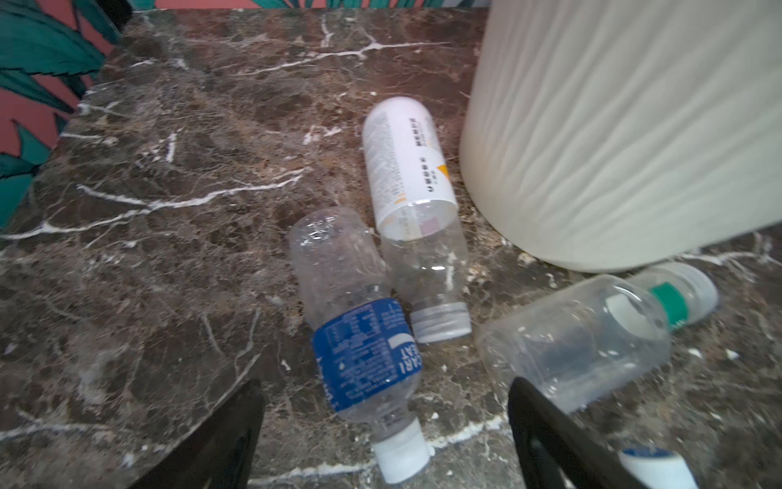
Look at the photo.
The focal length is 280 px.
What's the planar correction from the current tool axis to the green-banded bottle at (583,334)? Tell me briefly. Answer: Move the gripper 12.5 centimetres right and 3.9 centimetres down.
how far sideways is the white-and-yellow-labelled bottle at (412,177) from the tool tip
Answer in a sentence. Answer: Taken left-right from the claw, the white-and-yellow-labelled bottle at (412,177) is located 2.4 centimetres right.
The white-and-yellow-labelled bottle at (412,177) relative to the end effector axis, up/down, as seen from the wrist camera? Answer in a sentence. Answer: For the arm to point straight at the white-and-yellow-labelled bottle at (412,177), its up/down shift in the gripper's own frame is 3.3 centimetres up.
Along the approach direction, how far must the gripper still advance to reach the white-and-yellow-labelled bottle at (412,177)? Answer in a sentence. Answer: Ignoring sideways offset, the white-and-yellow-labelled bottle at (412,177) is ahead of the fingertips along the tool axis by 13.6 centimetres.
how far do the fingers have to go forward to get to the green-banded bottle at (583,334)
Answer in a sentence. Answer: For the fingertips to be even with the green-banded bottle at (583,334), the arm must advance 6.3 centimetres.
